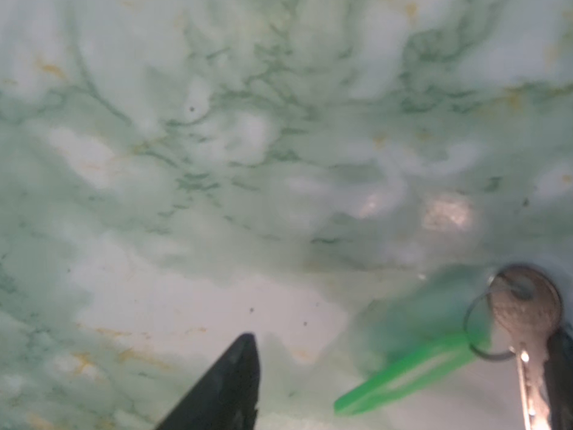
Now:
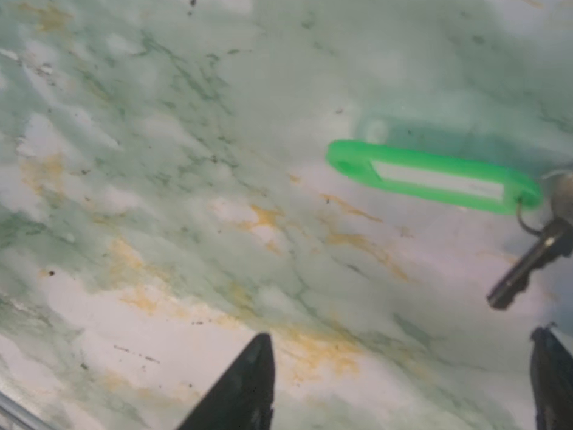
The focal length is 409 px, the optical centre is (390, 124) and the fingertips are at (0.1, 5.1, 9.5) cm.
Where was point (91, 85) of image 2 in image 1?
out of view
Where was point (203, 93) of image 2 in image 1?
[7, 290]
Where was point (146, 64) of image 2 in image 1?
out of view
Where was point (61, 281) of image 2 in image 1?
out of view
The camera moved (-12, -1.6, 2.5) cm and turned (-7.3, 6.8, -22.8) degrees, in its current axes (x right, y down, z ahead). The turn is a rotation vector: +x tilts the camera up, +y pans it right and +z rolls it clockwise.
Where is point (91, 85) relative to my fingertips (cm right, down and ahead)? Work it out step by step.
Same point in image 1: out of view, so can't triangulate
Depth by eye ≈ 12.8 cm
Right of the camera = (x - centre x) · depth / focal length = (91 - 390) · 12.8 / 409 = -9.4 cm
Down from the camera = (y - centre y) · depth / focal length = (85 - 124) · 12.8 / 409 = -1.2 cm
From the fingertips = (right, down, depth) - fingertips = (-9.4, -1.2, 12.8) - (0.1, 5.1, 9.5) = (-9.5, -6.3, 3.3) cm
Between the fingers? no
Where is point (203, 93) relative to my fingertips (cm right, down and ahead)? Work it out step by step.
Same point in image 1: (7, 290)
Lens distortion: small
Without the rotation = (7, 290) rotated by (7.3, -6.8, 22.8) degrees = (-116, 65)
Disparity in x = -116 - 203 = -319 px
Pixels from centre = -116 - 390 = -506 px
Depth = (focal length · move right - pixels from centre · move ahead) / disparity = (409 · (-12) - (-506) · 2.5) / (-319) = (-4908 - (-1265)) / (-319) = -3643 / (-319) = 11.4 cm
Right of the camera = (x - centre x) · depth / focal length = (203 - 390) · 11.4 / 409 = -5.2 cm
Down from the camera = (y - centre y) · depth / focal length = (93 - 124) · 11.4 / 409 = -0.9 cm
From the fingertips = (right, down, depth) - fingertips = (-5.2, -0.9, 11.4) - (0.1, 5.1, 9.5) = (-5.3, -6.0, 1.9) cm
Between the fingers? no
